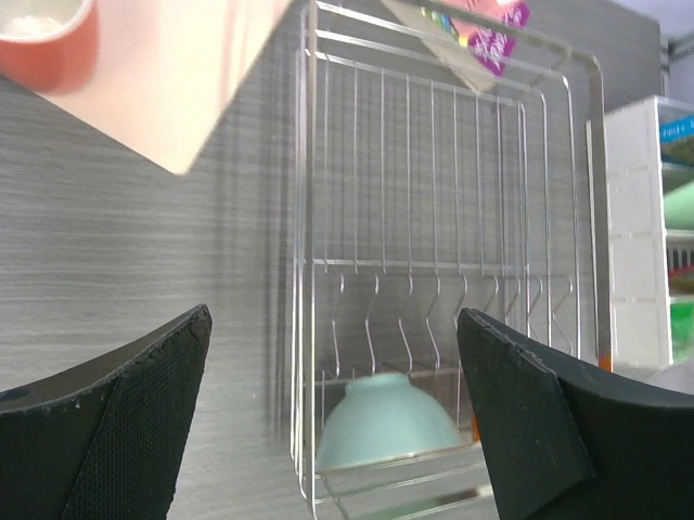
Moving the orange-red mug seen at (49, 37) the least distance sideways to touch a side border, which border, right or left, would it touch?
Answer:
left
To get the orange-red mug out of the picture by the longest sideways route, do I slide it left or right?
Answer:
right
